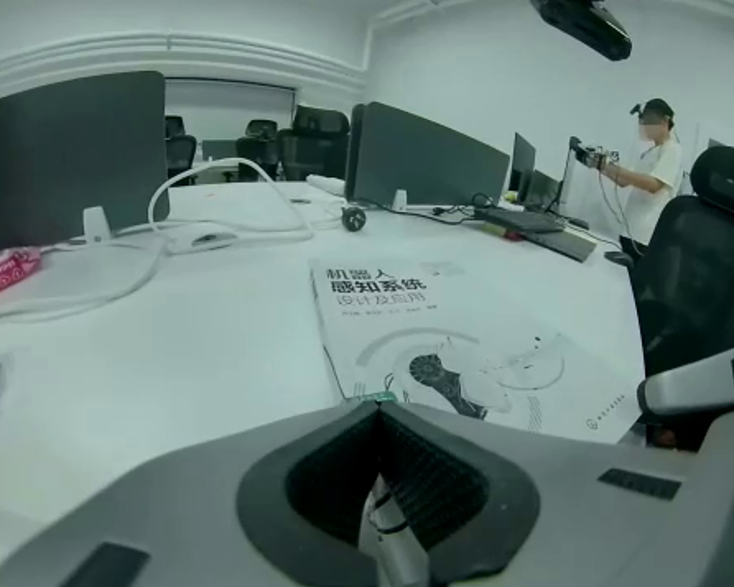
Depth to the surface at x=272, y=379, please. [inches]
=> Estimated at 5.7 in.
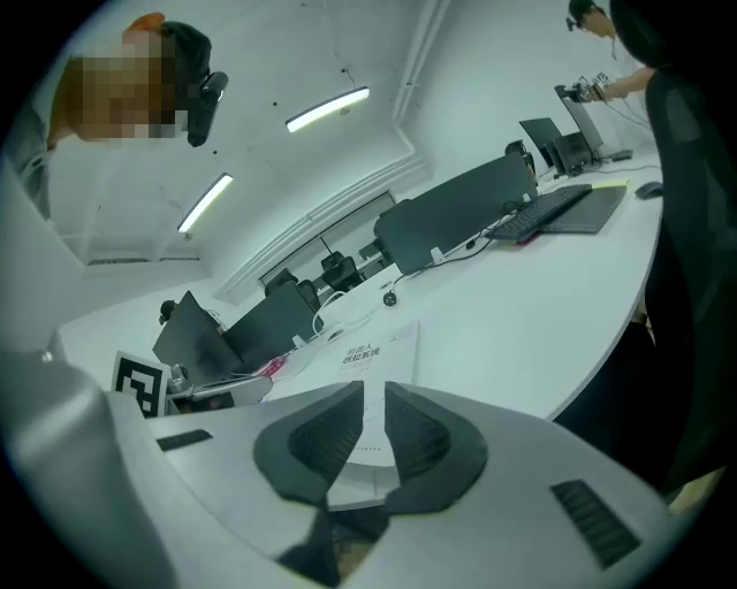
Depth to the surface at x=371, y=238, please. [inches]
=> Estimated at 145.2 in.
